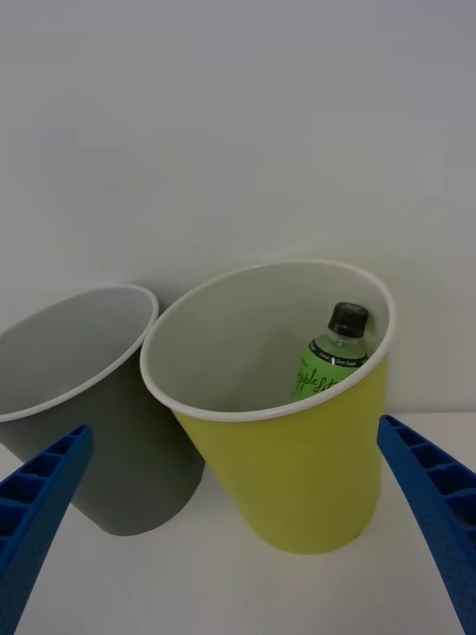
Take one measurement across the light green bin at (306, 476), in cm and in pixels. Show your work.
Actual size: about 26.1 cm
Edges: (249, 524), (276, 263)
Size in the image = sqrt((276 - 249)^2 + (524 - 263)^2) = 262 px
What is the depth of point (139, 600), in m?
0.381
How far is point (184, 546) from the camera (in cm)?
41.6
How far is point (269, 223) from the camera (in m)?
0.378
